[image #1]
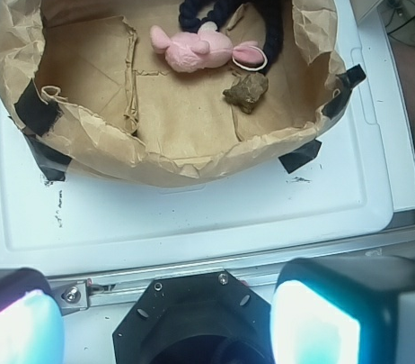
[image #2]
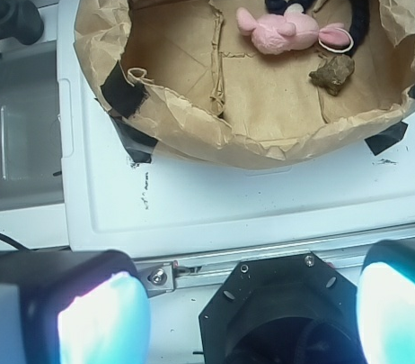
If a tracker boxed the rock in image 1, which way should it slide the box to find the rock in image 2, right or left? right
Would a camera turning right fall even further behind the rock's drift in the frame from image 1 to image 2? no
